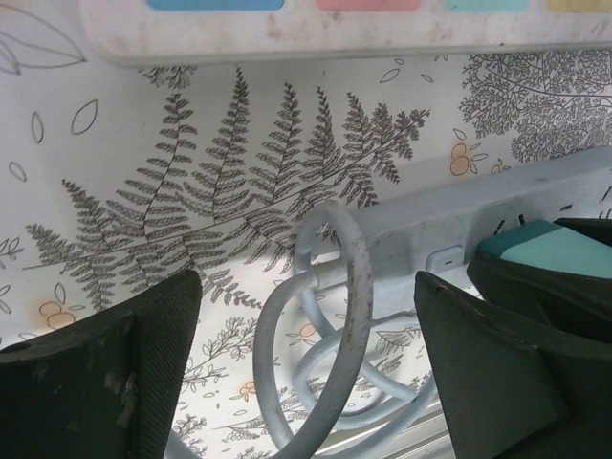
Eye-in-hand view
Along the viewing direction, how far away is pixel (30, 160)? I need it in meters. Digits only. 0.115
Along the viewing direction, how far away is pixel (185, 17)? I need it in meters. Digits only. 0.089
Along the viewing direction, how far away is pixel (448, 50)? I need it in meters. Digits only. 0.120
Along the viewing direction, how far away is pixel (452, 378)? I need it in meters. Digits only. 0.109
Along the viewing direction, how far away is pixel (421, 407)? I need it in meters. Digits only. 0.196
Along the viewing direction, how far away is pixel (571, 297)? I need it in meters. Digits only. 0.119
